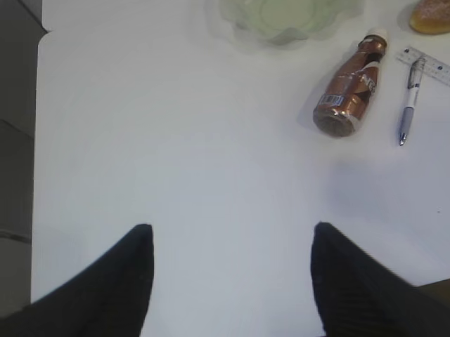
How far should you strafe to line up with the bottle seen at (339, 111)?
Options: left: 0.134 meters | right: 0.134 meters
right: 0.134 meters

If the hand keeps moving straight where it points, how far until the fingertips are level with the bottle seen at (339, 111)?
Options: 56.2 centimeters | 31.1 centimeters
31.1 centimeters

